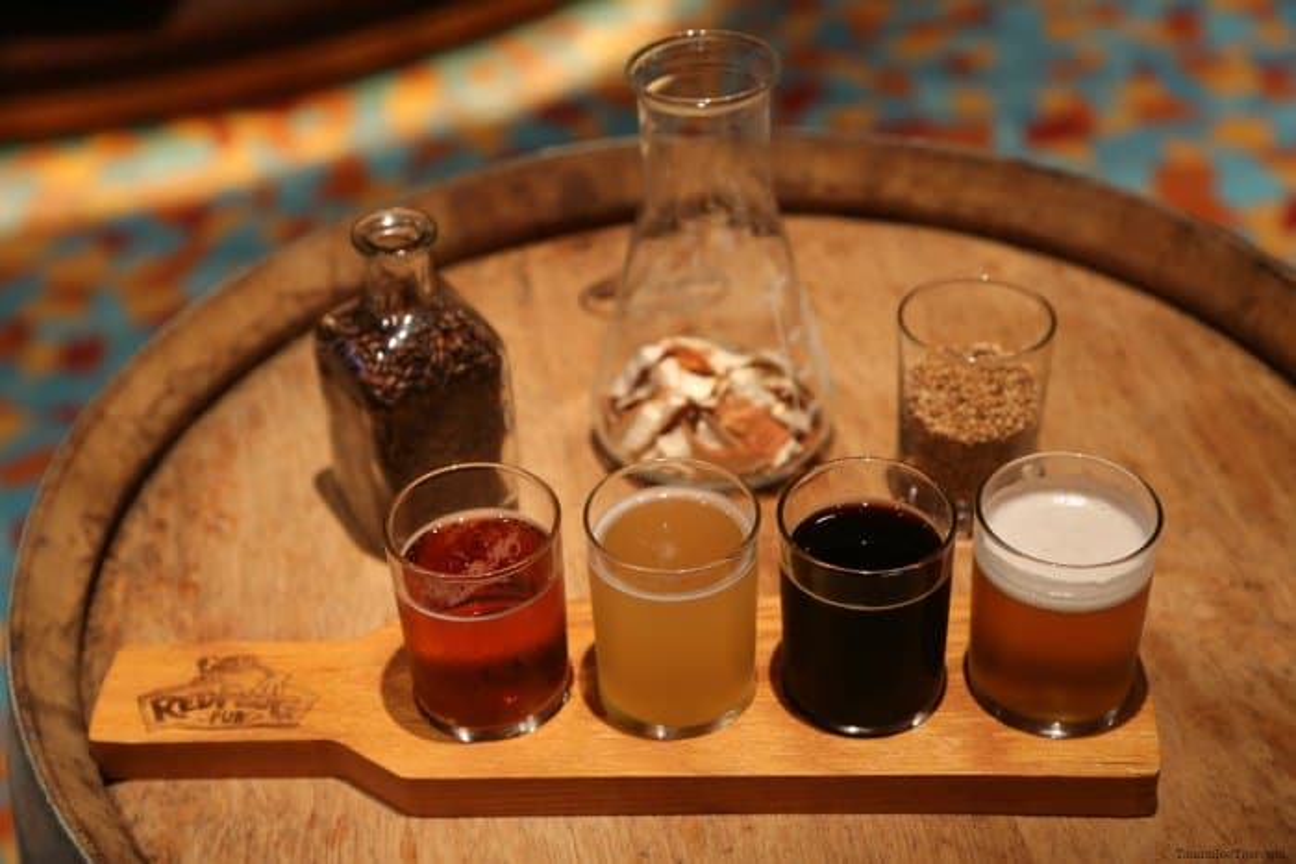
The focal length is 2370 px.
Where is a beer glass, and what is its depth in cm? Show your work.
Pixel: (1059, 594)
Edge pixels: (1048, 735), (1071, 454)
Apparent size = sqrt((1071 - 1048)^2 + (735 - 454)^2) = 282 px
Actual size ≈ 9.8 cm
Distance = focal length * actual size / apparent size = 2370 * 9.8 / 282 = 82.4 cm
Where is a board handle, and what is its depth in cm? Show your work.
Pixel: (249, 707)
Edge pixels: (89, 729), (408, 685)
Apparent size = sqrt((408 - 89)^2 + (729 - 685)^2) = 322 px
Actual size ≈ 11.6 cm
Distance = focal length * actual size / apparent size = 2370 * 11.6 / 322 = 85.4 cm
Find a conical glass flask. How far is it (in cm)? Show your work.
Pixel: (710, 278)
Edge pixels: (698, 30), (717, 463)
Apparent size = sqrt((717 - 698)^2 + (463 - 30)^2) = 433 px
Actual size ≈ 17.7 cm
Distance = focal length * actual size / apparent size = 2370 * 17.7 / 433 = 96.9 cm
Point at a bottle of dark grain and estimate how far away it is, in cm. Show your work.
Pixel: (408, 370)
Edge pixels: (378, 548), (404, 208)
Apparent size = sqrt((404 - 378)^2 + (548 - 208)^2) = 341 px
Actual size ≈ 13.3 cm
Distance = focal length * actual size / apparent size = 2370 * 13.3 / 341 = 92.4 cm
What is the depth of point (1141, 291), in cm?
105.2
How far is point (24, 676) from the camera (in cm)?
87.2
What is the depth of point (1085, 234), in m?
1.064
